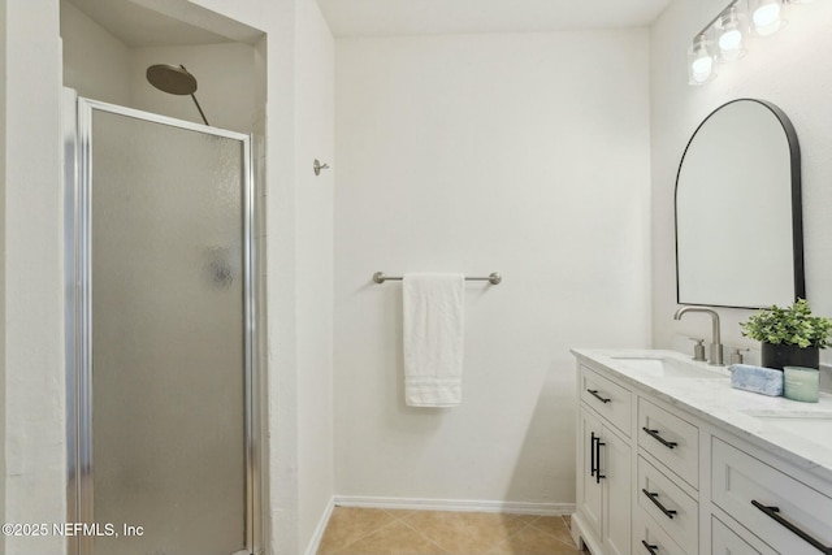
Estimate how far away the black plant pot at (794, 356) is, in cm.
95.6
